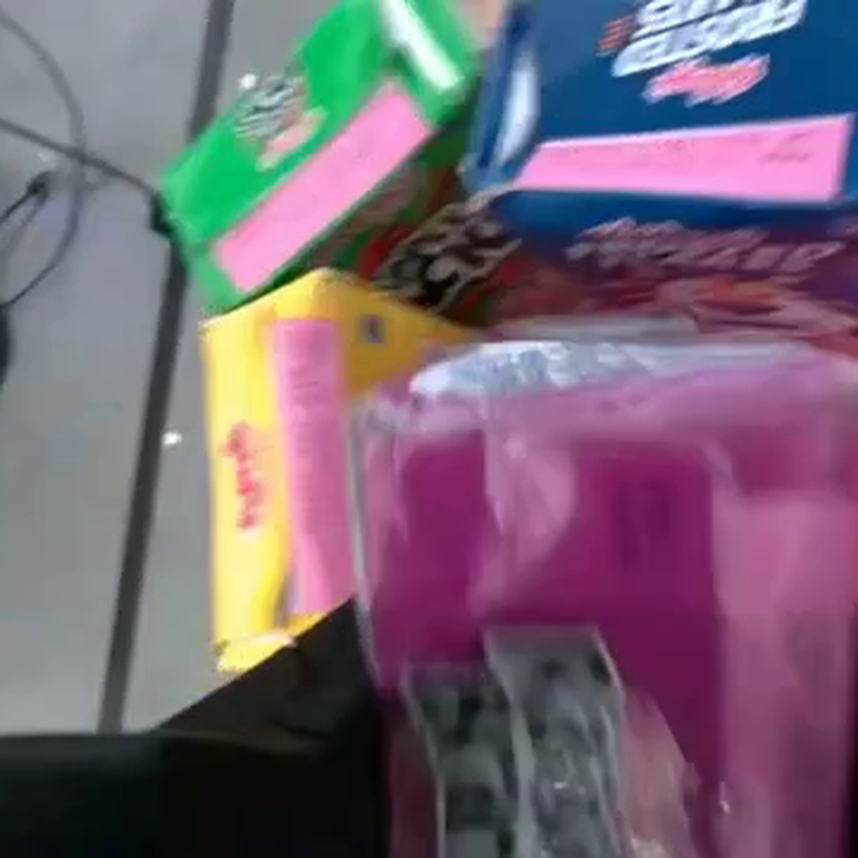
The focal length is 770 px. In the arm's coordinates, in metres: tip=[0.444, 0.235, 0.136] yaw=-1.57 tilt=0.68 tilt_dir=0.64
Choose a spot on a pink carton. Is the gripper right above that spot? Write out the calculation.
Pink carton: pixel (611, 537)
Going straight down, the gripper lands at: (580, 571)
Offset right in the image ≈ 0.019 m
Offset up in the image ≈ 0.003 m
Image right, in the arm's axes = (cos(yaw), sin(yaw)) = (cos(-1.57), sin(-1.57)) = (0.001, -1.000)
Image up, in the arm's axes = (-sin(yaw), cos(yaw)) = (1.000, 0.001)
Move = offset right × image right + offset up × image up = 0.019 × (0.001, -1.000) + 0.003 × (1.000, 0.001) = (0.003, -0.019) m
Target = tip + move = (0.444, 0.235) + (0.003, -0.019) = (0.447, 0.216) m
Distance to move = √(0.003² + (-0.019)²) = 0.019 m
Lined up (within 0.02 m)? 0.019 < 0.02, so yes
